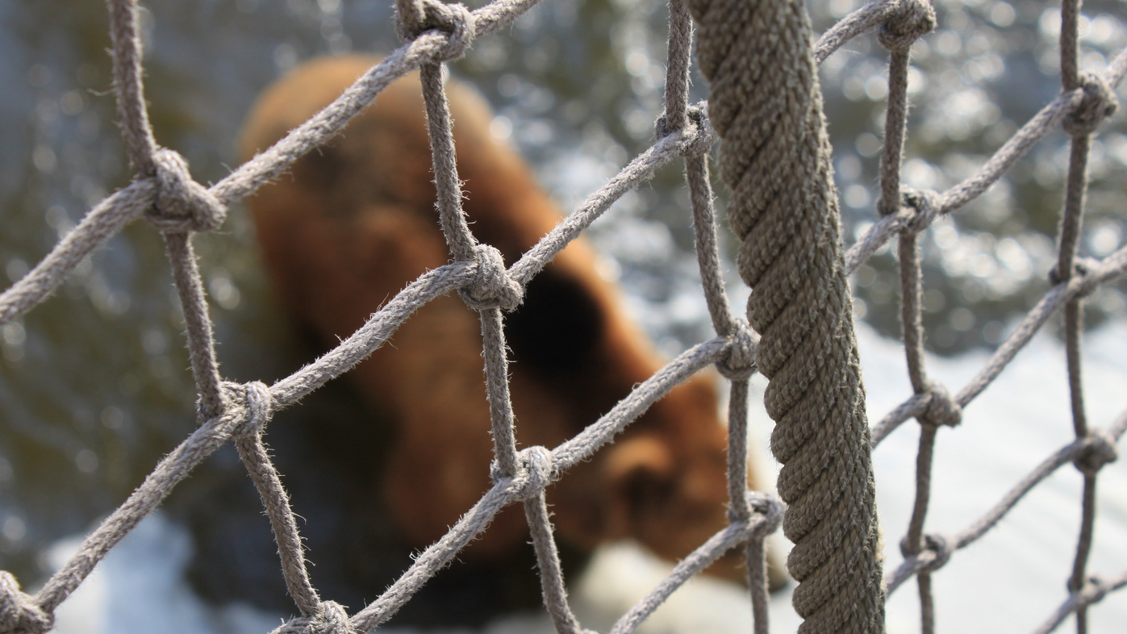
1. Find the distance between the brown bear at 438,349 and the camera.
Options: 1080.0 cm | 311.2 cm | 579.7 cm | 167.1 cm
311.2 cm
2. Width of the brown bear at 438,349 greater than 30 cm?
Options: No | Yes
Yes
